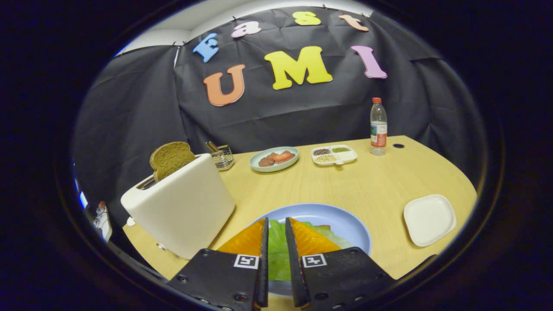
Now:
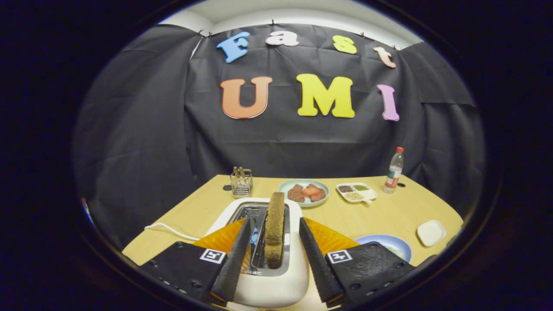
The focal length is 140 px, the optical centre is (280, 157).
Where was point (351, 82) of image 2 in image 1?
[319, 49]
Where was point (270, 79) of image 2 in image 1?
[243, 66]
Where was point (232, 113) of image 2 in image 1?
[217, 102]
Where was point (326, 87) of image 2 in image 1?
[295, 59]
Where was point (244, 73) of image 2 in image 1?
[220, 67]
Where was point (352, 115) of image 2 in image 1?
[330, 78]
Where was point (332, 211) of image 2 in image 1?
[296, 175]
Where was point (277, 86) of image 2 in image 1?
[250, 69]
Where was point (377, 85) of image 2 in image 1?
[352, 47]
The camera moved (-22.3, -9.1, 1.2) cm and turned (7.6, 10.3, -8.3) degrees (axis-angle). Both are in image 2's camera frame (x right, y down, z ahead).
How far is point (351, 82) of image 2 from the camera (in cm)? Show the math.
Same point in image 1: (319, 49)
Lens distortion: too large to triangulate
Estimated depth ~ 69.0 cm
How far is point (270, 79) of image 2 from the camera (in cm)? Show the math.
Same point in image 1: (243, 66)
Lens distortion: too large to triangulate
Estimated depth ~ 73.4 cm
